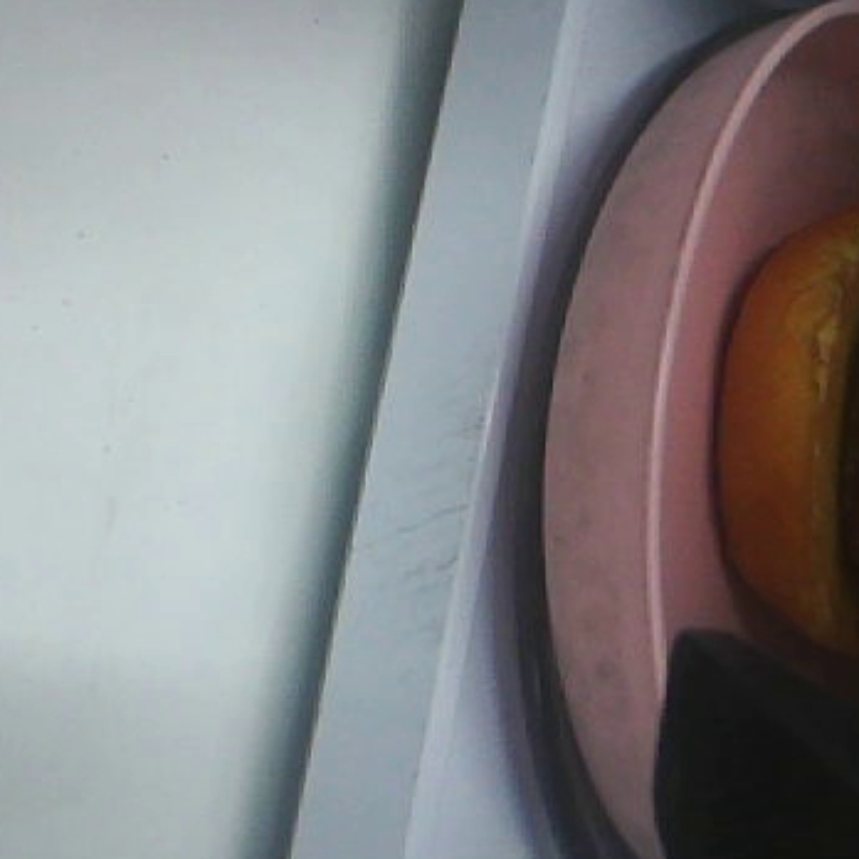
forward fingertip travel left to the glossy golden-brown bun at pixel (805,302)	16.1 cm.
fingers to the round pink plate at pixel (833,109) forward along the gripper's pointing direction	21.1 cm.
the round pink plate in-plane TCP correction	14.6 cm to the right, then 3.3 cm up.
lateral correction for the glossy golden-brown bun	12.4 cm to the right.
